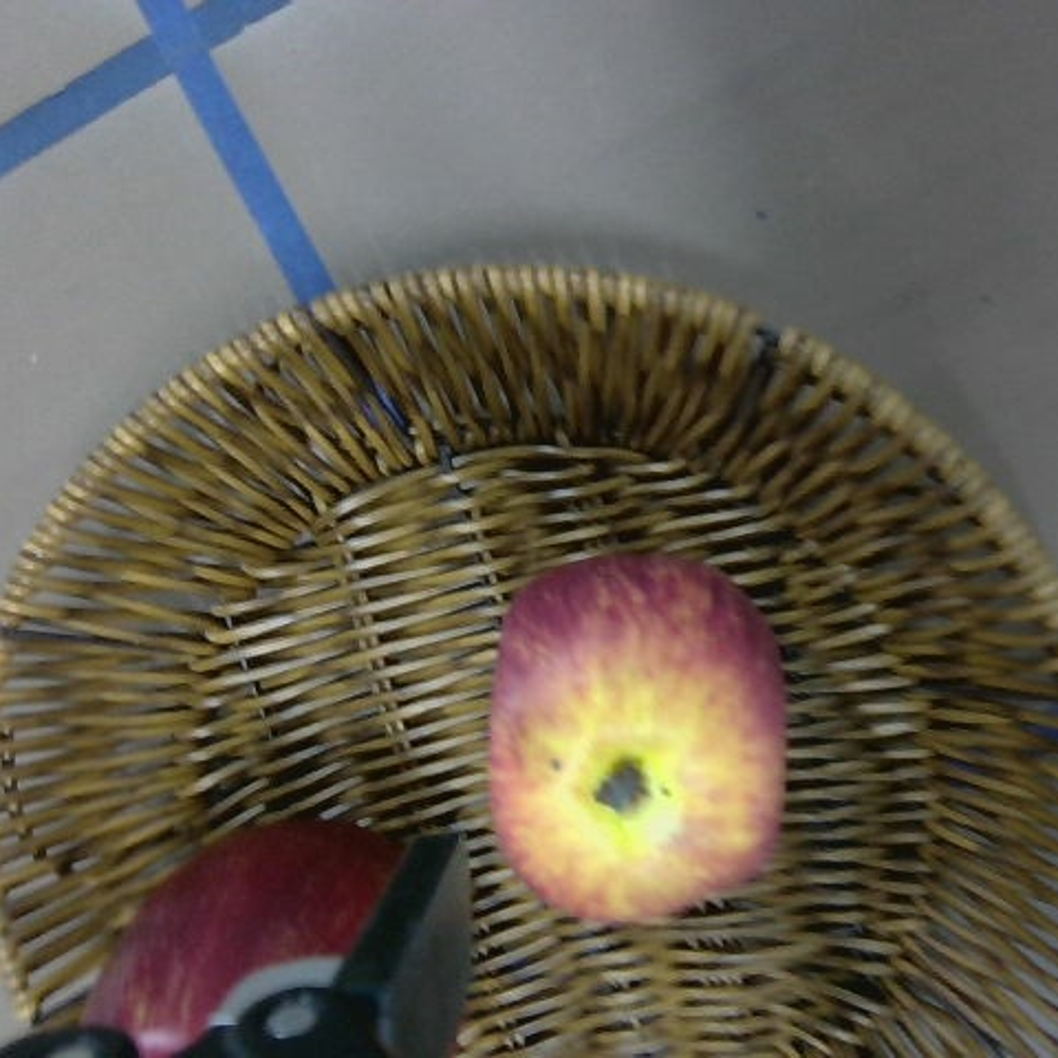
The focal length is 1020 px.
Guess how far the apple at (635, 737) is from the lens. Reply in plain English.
The range from the camera to the apple at (635, 737) is 179mm.
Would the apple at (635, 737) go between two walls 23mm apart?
No
